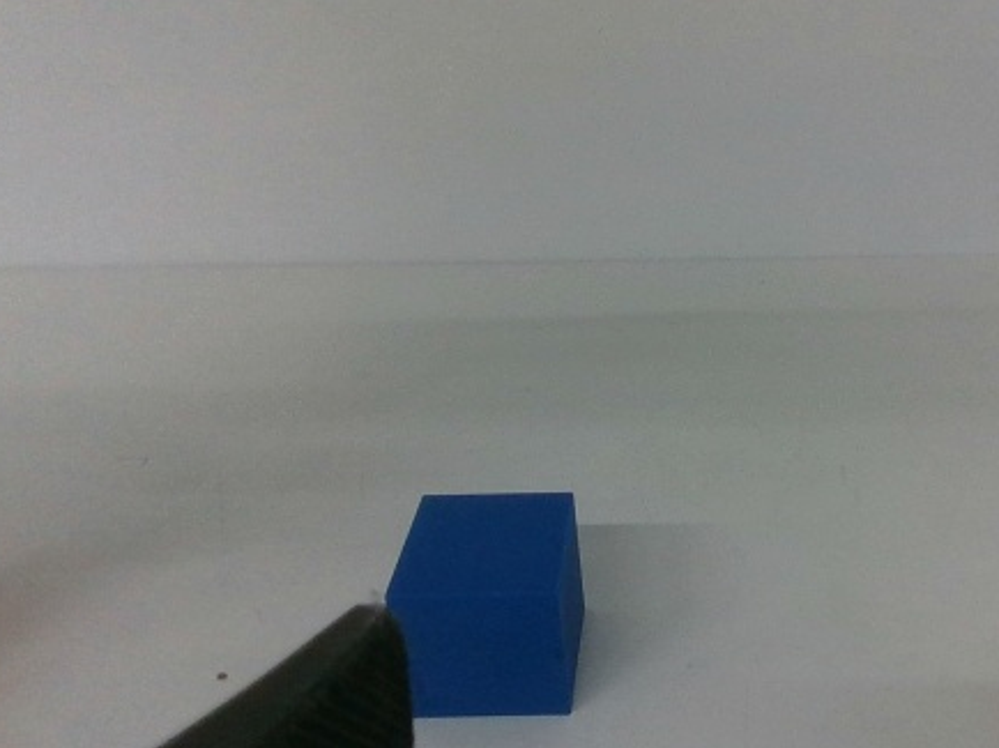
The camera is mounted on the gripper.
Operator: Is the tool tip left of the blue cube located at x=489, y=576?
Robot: No.
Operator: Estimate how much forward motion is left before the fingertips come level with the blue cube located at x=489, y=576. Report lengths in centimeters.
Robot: About 16.0 cm.
